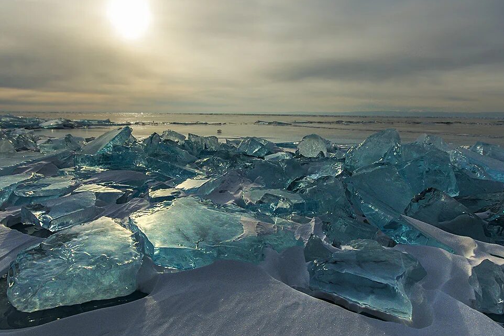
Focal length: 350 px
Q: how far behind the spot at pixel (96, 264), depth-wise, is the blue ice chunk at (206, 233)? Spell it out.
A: thirty-one centimetres
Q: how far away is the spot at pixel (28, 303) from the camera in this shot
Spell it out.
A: one hundred forty centimetres
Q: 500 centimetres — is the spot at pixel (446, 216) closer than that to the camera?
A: yes
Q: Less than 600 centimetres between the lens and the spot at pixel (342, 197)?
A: yes
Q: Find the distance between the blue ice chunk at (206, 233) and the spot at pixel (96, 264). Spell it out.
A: fifty-six centimetres
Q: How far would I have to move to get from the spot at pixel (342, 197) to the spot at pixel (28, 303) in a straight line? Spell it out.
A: two hundred one centimetres
